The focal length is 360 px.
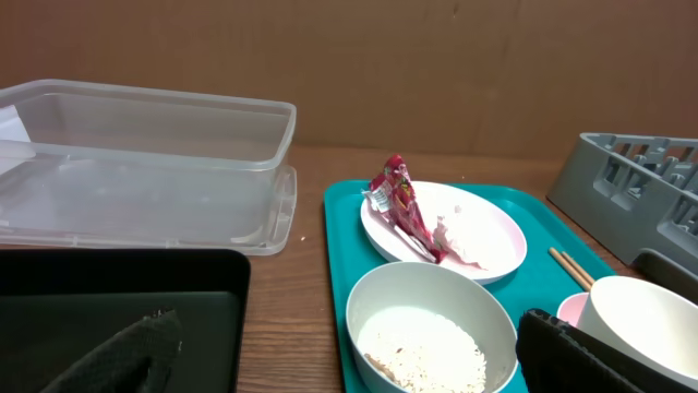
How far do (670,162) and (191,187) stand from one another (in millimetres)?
674

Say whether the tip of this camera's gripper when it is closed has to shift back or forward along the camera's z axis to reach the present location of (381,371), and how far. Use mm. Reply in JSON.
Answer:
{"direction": "forward", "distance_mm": 147}

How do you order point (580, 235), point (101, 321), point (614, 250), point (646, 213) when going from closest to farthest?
point (101, 321), point (646, 213), point (614, 250), point (580, 235)

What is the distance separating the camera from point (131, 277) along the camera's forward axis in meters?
0.29

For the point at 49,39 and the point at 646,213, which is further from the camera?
the point at 49,39

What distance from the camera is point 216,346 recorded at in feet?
0.85

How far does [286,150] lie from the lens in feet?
1.11

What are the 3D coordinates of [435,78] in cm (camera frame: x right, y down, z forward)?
(13.9, -19.4, 57.4)

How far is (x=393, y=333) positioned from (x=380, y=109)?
407 millimetres

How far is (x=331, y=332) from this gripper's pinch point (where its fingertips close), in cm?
20.9

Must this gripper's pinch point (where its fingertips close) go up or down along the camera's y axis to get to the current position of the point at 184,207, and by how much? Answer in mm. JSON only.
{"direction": "up", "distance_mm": 24}

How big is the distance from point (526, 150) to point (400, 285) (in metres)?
0.49

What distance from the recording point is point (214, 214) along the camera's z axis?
0.34 metres

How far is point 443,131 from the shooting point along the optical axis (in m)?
0.63

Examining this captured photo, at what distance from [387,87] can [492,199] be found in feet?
0.79

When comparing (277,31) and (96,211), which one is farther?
(277,31)

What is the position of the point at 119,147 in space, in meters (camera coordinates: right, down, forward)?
(-0.305, -0.066, 0.464)

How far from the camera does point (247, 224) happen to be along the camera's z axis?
35.9cm

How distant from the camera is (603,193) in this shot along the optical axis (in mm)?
451

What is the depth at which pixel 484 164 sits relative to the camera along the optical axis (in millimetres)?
631

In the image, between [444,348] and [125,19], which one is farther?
[125,19]

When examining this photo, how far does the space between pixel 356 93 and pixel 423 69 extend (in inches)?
4.49

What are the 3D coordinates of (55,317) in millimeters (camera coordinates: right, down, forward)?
(-223, 90, 265)

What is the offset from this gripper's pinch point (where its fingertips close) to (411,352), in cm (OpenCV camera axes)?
(4.6, 7.9, 16.4)

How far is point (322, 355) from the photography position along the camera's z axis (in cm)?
27.0

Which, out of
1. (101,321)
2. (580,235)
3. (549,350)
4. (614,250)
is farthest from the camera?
(580,235)

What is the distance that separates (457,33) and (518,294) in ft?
1.30
